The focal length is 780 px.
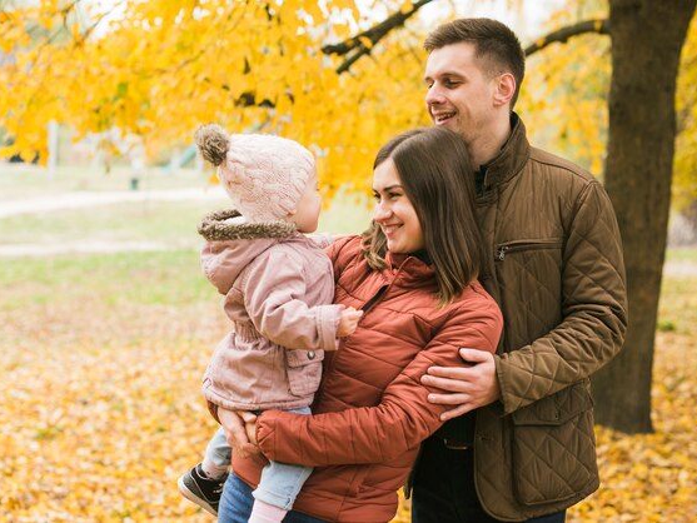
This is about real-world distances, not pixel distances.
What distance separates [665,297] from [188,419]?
1004 cm

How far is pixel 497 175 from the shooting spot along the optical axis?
2.38m

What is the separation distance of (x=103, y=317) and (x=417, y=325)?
11.3 m

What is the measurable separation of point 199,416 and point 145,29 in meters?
3.63

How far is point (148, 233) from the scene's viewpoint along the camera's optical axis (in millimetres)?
23236

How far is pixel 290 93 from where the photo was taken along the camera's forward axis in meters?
5.29

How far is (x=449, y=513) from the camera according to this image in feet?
8.25

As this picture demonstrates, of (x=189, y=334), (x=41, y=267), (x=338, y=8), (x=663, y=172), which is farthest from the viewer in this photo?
(x=41, y=267)

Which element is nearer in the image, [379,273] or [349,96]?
[379,273]

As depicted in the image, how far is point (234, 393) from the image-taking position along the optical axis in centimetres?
226

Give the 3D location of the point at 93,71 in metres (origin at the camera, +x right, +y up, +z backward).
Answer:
(-1.81, 1.34, -5.52)

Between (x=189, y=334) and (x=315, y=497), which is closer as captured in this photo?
(x=315, y=497)

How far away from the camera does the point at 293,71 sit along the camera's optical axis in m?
4.93

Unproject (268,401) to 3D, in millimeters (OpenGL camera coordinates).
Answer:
(-227, -395, -2208)

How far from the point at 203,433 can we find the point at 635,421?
3712 mm

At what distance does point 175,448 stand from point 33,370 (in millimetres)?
3471

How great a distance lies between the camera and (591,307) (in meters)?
2.29

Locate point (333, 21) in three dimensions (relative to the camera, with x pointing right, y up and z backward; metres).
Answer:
(-0.10, 1.59, -5.18)

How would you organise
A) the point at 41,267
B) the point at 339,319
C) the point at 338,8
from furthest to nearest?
1. the point at 41,267
2. the point at 338,8
3. the point at 339,319

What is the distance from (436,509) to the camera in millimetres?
2548

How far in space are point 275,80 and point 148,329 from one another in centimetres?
766

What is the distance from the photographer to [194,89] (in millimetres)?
5247
